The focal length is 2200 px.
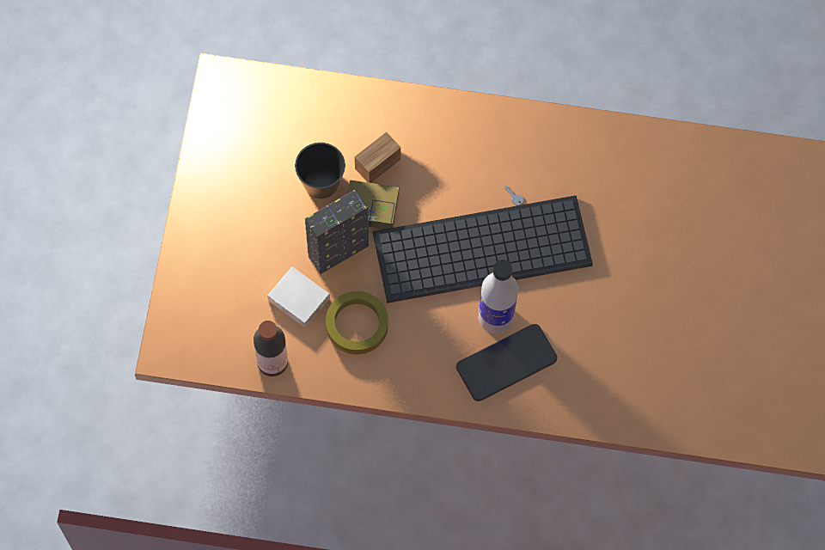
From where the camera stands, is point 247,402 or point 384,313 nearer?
point 384,313

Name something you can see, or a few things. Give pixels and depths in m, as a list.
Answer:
- bottle (498,299): 3.584 m

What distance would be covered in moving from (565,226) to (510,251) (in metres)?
0.107

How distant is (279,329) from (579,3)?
152.2 centimetres

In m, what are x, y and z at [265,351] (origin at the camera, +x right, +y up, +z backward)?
(-0.238, -0.125, -3.582)

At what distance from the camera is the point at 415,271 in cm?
374.5

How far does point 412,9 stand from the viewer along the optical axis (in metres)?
4.809

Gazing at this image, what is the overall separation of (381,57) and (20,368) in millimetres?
1023

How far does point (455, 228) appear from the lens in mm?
3775

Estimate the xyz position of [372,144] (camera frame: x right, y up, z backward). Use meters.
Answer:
(-0.069, 0.224, -3.790)

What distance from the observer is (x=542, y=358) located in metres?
3.702

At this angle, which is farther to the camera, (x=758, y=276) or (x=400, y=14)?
(x=400, y=14)

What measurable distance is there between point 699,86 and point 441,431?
959 millimetres

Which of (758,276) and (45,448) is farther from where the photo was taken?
(45,448)

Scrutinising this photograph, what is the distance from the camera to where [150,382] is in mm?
4498

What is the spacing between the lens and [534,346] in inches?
146.04

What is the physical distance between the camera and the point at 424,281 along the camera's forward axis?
3.739 meters

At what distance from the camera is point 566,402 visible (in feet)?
12.086
